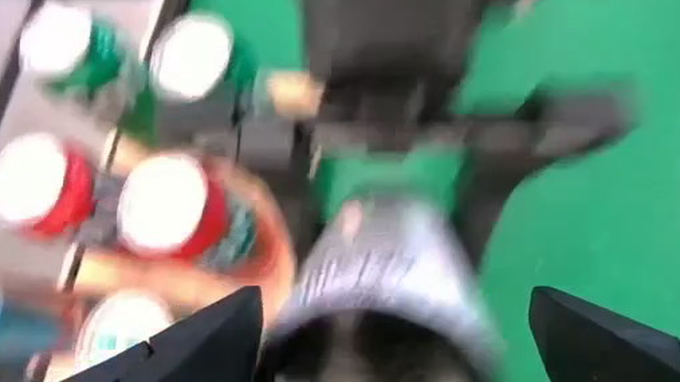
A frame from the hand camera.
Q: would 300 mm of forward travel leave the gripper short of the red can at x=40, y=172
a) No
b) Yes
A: a
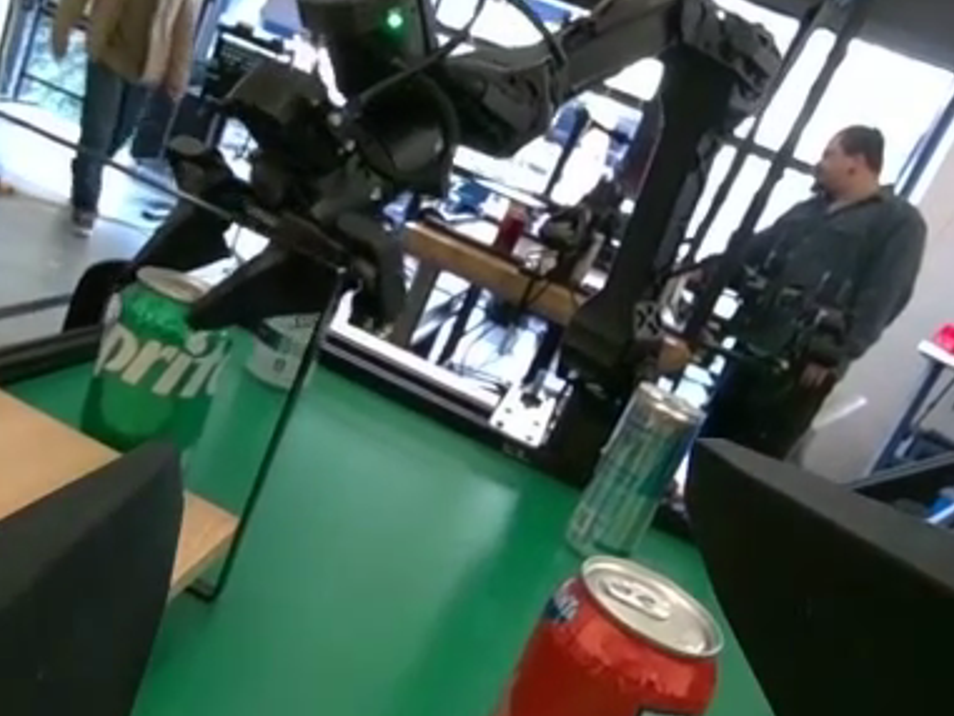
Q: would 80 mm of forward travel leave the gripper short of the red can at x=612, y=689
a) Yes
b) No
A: a
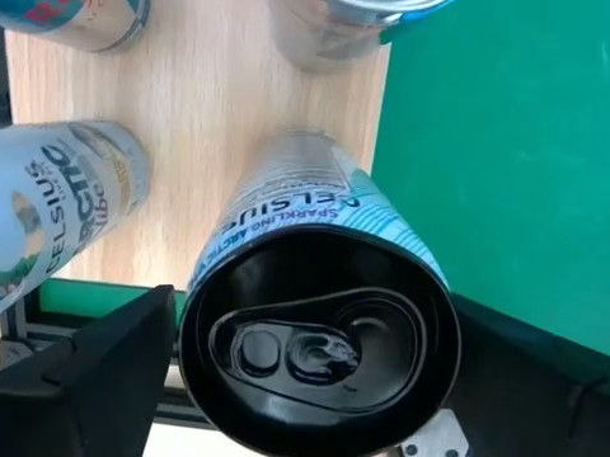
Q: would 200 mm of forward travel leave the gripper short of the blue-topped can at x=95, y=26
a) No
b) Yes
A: a
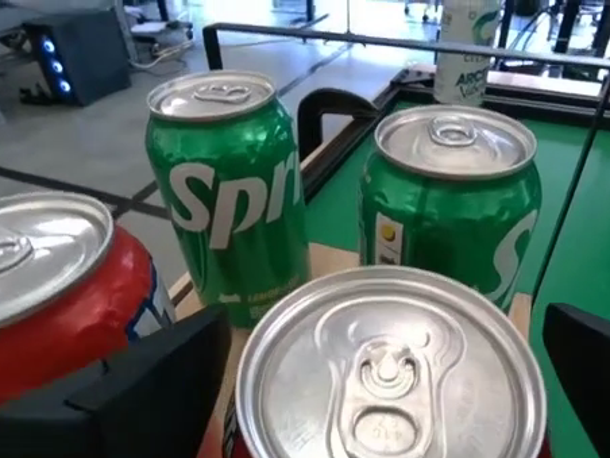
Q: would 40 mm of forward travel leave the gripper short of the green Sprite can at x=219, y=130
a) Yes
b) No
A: a
